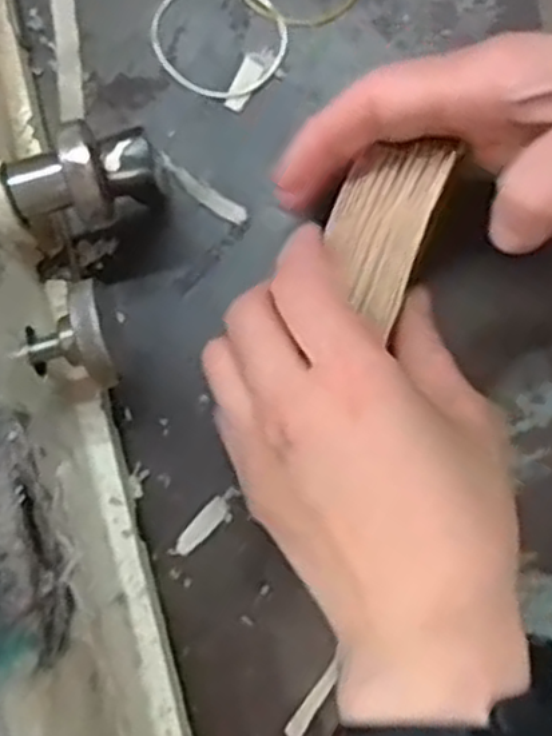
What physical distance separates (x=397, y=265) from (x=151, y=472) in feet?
0.395

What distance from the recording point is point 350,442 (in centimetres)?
25.5

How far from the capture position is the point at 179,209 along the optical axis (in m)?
0.350

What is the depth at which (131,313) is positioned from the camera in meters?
0.351

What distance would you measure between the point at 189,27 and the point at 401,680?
0.251 metres

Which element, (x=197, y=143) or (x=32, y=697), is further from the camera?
(x=197, y=143)

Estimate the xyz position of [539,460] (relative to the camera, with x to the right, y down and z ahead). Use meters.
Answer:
(0.096, 0.033, 0.338)

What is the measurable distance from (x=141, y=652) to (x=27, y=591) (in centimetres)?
9.2

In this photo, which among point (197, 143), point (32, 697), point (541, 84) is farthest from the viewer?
point (197, 143)

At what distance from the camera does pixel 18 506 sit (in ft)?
0.782

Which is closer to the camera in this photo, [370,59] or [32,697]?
[32,697]

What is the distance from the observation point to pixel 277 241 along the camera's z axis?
350 mm

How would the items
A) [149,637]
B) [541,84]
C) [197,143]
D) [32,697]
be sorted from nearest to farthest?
1. [32,697]
2. [541,84]
3. [149,637]
4. [197,143]

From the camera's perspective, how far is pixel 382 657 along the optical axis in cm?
25.0

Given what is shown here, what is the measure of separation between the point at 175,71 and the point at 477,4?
123 mm

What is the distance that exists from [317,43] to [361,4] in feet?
0.080

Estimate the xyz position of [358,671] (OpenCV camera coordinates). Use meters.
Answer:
(0.022, 0.080, 0.255)

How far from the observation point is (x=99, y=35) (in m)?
0.358

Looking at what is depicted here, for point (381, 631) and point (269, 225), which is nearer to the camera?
point (381, 631)

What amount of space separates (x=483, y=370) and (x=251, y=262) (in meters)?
0.096

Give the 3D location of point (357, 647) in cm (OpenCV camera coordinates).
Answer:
(2.2, 7.5, 25.7)

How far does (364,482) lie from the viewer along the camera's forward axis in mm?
255

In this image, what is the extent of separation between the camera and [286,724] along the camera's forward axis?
331 millimetres
